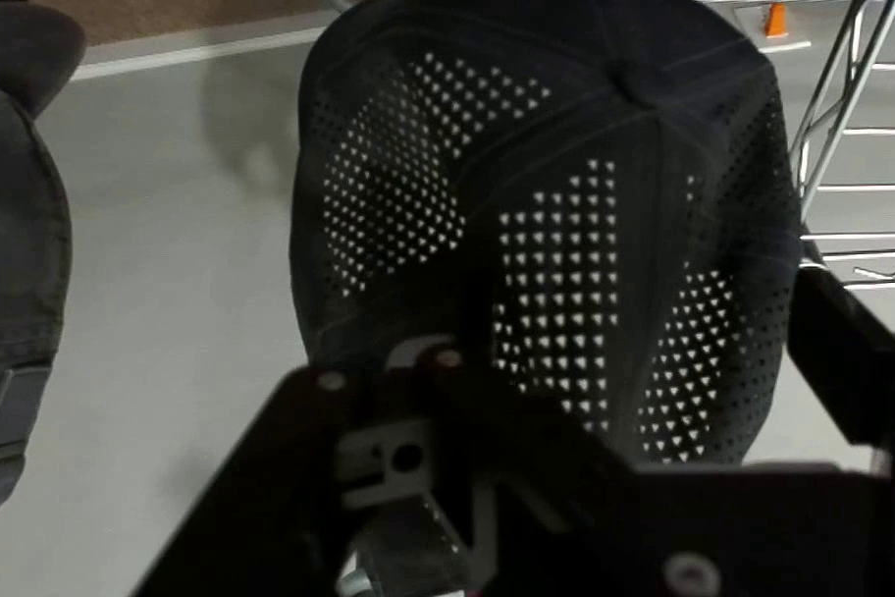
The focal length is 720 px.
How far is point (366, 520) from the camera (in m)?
0.12
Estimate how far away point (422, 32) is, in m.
0.18
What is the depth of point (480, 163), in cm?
15.9
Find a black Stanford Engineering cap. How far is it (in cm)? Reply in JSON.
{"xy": [547, 202], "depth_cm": 15.4}
